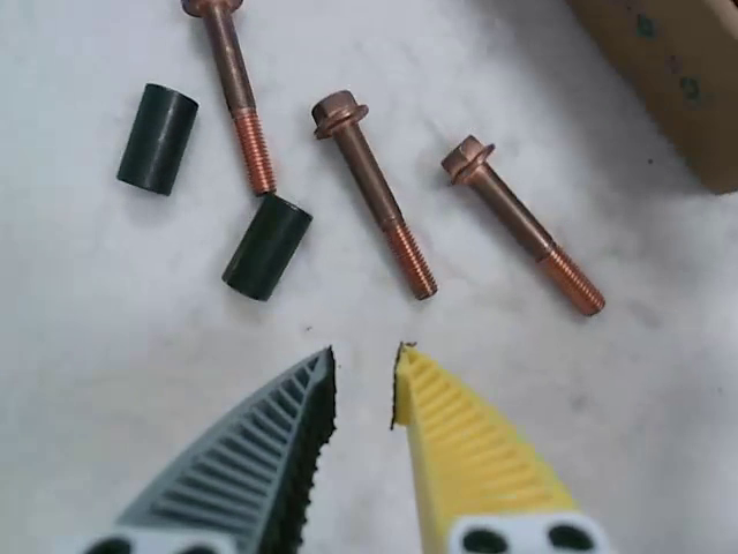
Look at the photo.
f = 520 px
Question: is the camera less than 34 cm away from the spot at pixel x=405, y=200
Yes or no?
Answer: Yes.

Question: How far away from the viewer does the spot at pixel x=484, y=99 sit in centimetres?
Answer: 19 cm.

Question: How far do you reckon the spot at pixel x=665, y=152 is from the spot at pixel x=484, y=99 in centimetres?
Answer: 7 cm.

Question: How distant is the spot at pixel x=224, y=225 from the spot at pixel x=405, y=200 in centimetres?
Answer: 7 cm.

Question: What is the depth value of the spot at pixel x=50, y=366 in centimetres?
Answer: 19 cm.

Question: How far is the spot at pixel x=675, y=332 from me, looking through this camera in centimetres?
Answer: 18 cm.

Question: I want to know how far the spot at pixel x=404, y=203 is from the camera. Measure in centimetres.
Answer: 19 cm.

